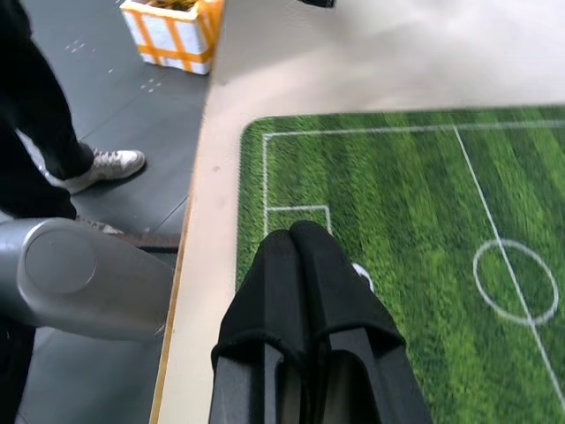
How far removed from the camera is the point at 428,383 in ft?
0.407

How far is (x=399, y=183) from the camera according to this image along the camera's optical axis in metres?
0.168

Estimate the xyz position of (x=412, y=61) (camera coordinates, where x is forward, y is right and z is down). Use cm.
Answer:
(22.6, 8.8, -9.8)

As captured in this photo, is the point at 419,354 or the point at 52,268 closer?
the point at 419,354

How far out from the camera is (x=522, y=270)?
0.144m

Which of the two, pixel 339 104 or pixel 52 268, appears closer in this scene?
pixel 339 104

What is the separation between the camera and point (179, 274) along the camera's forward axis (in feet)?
0.475

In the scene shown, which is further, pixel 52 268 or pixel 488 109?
pixel 52 268

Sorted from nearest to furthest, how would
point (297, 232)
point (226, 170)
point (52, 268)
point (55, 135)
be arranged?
point (297, 232) → point (226, 170) → point (52, 268) → point (55, 135)

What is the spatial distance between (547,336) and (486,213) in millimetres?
55

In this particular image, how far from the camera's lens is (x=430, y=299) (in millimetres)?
139

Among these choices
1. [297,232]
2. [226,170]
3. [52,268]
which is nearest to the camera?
[297,232]

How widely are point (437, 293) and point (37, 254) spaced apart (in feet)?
0.936

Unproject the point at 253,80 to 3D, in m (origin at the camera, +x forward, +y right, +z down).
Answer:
(0.211, -0.015, -0.079)

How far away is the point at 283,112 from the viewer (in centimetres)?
19.3

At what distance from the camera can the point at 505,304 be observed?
0.137m

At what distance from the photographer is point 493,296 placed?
139mm

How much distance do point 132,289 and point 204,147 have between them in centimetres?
22.8

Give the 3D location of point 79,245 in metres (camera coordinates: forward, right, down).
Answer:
(0.295, -0.170, 0.029)

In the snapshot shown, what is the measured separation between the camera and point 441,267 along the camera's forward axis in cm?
14.6

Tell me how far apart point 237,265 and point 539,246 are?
0.431 feet

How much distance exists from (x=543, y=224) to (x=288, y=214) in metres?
0.115
